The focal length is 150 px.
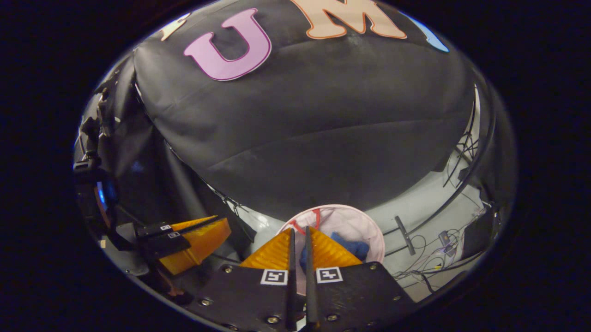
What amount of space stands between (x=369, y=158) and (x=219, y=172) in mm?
623

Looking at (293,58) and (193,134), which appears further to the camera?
(193,134)

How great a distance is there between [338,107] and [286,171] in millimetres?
329

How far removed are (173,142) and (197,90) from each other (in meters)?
0.295

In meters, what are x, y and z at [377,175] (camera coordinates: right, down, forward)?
(0.351, 0.030, 0.576)

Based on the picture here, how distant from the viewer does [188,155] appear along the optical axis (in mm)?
521

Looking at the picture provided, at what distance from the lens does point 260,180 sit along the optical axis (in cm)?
62.1

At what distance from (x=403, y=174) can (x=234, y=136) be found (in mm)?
749

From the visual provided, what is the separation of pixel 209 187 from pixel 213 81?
56.4 cm

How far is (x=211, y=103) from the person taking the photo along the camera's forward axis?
38.7 centimetres

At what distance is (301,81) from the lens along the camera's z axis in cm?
34.6

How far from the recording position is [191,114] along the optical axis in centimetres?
40.2

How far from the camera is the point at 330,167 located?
0.556 m

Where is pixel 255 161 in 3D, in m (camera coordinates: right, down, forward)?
(-0.160, -0.038, 0.550)

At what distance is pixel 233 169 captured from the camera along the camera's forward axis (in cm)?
58.0

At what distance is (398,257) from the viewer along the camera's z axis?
2.087 ft

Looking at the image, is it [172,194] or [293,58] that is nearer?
[293,58]

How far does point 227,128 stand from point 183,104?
217mm

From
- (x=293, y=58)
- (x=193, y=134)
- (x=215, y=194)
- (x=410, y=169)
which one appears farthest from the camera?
(x=215, y=194)

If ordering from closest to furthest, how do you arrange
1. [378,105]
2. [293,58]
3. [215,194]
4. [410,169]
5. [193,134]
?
[293,58] → [378,105] → [193,134] → [410,169] → [215,194]

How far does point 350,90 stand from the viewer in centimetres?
34.9

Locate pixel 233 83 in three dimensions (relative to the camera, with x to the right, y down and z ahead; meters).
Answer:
(-0.192, -0.301, 0.348)

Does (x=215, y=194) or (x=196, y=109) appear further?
(x=215, y=194)
